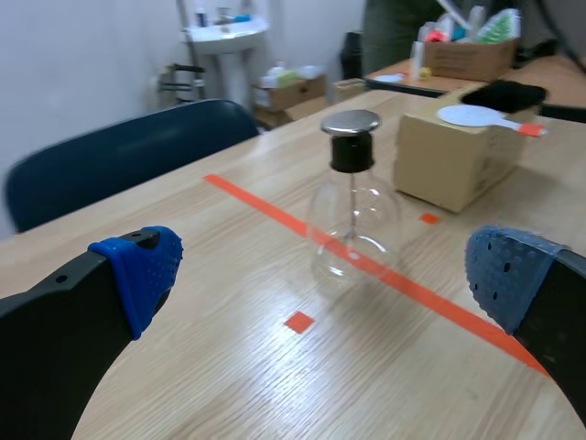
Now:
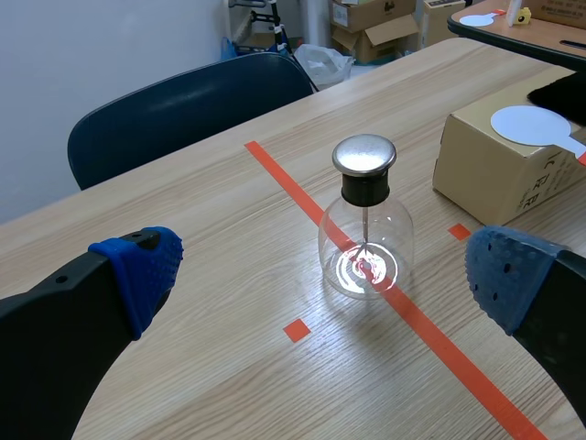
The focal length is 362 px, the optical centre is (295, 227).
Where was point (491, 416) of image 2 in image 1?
[515, 358]
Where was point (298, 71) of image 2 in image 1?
[247, 117]
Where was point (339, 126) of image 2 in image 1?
[293, 154]
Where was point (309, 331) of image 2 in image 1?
[312, 320]
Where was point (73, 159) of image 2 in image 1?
[11, 204]
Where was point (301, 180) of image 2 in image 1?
[269, 197]
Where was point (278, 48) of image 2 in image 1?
hidden
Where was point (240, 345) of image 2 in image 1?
[240, 347]
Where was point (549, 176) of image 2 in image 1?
[492, 160]
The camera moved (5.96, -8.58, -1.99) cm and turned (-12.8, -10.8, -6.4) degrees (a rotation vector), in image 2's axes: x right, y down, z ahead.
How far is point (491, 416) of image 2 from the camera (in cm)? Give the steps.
In image 1: (515, 358)
Lens distortion: small
Without the rotation = (515, 358) rotated by (12.8, 10.8, 6.4) degrees = (589, 312)
Shift in y = 312 − 416 = -104 px
Pixels from centre = 312 − 227 = 85 px
Depth = (focal length × move down − pixels from centre × move ahead) ÷ shift = (362 × (-8.58) − 85 × (-1.99)) ÷ (-104) = (-3105.96 − (-169.15)) ÷ (-104) = -2936.81 ÷ (-104) = 28.2 cm
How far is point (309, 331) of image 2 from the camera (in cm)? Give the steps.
In image 1: (312, 320)
Lens distortion: small
Without the rotation = (312, 320) rotated by (12.8, 10.8, 6.4) degrees = (374, 243)
Shift in y = 243 − 331 = -88 px
Pixels from centre = 243 − 227 = 16 px
Depth = (focal length × move down − pixels from centre × move ahead) ÷ shift = (362 × (-8.58) − 16 × (-1.99)) ÷ (-88) = (-3105.96 − (-31.84)) ÷ (-88) = -3074.12 ÷ (-88) = 34.9 cm
